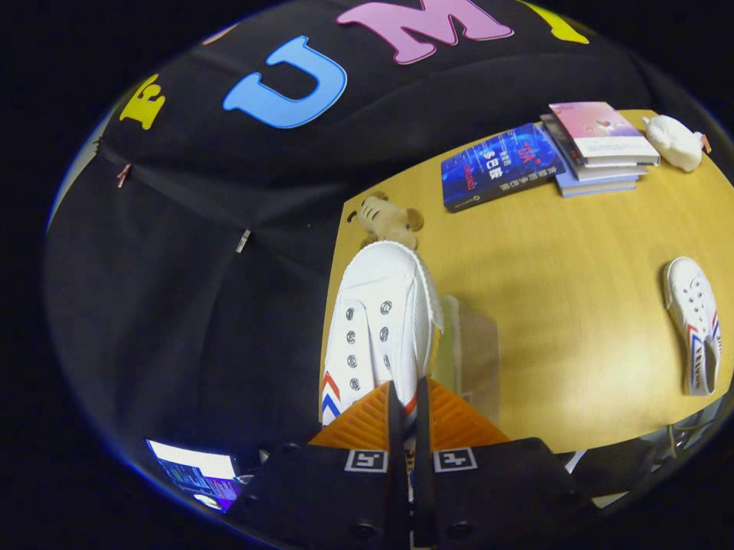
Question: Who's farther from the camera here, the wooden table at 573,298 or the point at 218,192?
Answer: the point at 218,192

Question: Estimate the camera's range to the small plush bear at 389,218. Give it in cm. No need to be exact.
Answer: 57 cm

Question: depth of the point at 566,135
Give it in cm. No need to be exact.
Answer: 30 cm

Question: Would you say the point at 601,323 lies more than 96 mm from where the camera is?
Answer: yep

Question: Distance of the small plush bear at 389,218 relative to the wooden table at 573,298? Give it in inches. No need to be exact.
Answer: 17 in

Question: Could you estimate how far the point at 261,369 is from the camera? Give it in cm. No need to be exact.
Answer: 85 cm

